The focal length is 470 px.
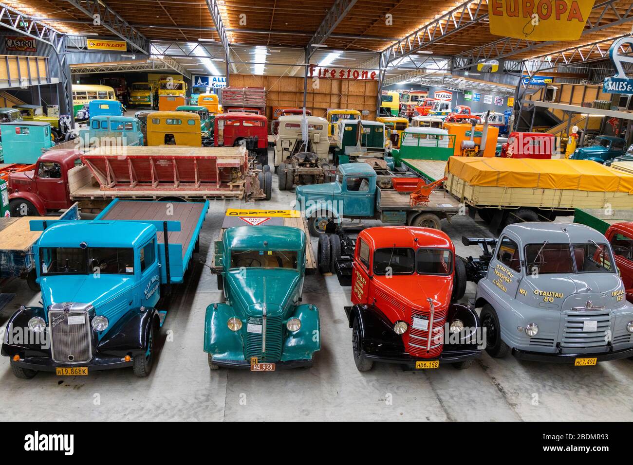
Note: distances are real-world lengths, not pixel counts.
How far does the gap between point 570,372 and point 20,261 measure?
935cm

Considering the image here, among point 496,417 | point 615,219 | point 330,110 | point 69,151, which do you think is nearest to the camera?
point 496,417

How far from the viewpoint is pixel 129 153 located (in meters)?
13.1

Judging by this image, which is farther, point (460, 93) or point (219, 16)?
point (460, 93)

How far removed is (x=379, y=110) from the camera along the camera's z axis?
32.7 meters

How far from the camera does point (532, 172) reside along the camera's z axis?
40.0 ft

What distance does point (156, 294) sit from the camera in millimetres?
7793

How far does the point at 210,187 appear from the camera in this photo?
1341cm

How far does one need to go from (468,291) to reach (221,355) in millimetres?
5839

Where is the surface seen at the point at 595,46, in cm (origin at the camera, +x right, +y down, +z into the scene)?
(1616, -1078, 2731)

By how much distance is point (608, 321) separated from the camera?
21.8 feet

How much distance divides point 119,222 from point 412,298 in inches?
185

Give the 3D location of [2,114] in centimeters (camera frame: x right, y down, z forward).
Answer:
(-1492, -561, 2244)

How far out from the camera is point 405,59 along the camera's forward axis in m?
41.2

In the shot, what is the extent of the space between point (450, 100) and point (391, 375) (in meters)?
42.4

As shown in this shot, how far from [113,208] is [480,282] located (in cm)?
832

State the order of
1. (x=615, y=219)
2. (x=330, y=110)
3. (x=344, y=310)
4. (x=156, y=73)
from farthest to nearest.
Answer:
(x=156, y=73), (x=330, y=110), (x=615, y=219), (x=344, y=310)

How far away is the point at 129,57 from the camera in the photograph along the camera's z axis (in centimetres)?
4044

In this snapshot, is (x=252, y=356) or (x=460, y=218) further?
(x=460, y=218)

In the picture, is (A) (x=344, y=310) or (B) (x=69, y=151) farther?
(B) (x=69, y=151)

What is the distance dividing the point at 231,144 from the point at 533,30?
12.3 metres

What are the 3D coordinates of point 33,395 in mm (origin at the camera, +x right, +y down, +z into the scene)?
(-3646, 2101, 6090)
